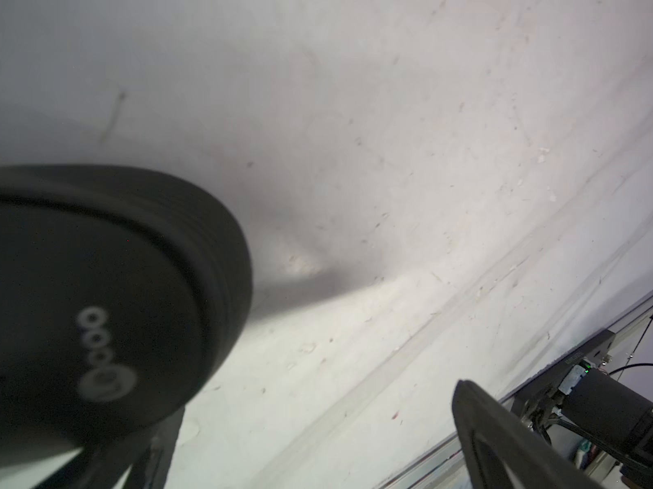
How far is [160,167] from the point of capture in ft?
0.233

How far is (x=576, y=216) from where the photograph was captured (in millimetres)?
201

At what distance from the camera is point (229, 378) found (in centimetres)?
10.8

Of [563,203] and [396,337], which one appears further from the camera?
[563,203]

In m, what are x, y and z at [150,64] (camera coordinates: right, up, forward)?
(-0.041, 0.039, 0.063)

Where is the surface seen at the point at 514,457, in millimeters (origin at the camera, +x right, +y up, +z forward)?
(48, -51, 71)

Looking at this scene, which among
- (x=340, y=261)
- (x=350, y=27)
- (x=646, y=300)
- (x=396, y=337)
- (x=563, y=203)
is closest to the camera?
(x=350, y=27)

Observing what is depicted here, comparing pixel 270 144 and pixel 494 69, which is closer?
pixel 270 144

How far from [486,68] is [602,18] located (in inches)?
3.26

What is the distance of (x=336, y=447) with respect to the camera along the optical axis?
6.27 inches

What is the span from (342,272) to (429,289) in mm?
59

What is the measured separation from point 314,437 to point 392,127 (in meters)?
0.147

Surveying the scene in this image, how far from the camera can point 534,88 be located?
12.9 centimetres

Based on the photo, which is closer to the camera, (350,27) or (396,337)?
(350,27)

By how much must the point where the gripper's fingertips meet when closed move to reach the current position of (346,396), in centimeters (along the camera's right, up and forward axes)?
(1.2, -2.6, 5.1)

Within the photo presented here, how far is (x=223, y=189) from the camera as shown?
3.17 inches

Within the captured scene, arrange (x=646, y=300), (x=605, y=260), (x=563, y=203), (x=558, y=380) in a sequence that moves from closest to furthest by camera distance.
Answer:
(x=563, y=203) < (x=605, y=260) < (x=558, y=380) < (x=646, y=300)

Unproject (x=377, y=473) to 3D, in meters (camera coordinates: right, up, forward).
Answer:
(0.036, -0.154, 0.198)

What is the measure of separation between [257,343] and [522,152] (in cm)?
15.5

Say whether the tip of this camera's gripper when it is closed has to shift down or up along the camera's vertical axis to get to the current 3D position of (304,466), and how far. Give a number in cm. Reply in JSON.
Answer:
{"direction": "down", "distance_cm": 6.5}

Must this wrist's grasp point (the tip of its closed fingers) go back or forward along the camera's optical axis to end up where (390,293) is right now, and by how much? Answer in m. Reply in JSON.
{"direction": "forward", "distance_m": 0.037}

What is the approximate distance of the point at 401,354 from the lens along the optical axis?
0.513ft

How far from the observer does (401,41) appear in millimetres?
89

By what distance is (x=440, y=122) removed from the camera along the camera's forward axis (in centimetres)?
10.9

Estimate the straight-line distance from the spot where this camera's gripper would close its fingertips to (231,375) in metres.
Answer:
0.038

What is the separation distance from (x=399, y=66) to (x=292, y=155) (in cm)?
4.6

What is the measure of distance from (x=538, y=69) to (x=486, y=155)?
1.64 inches
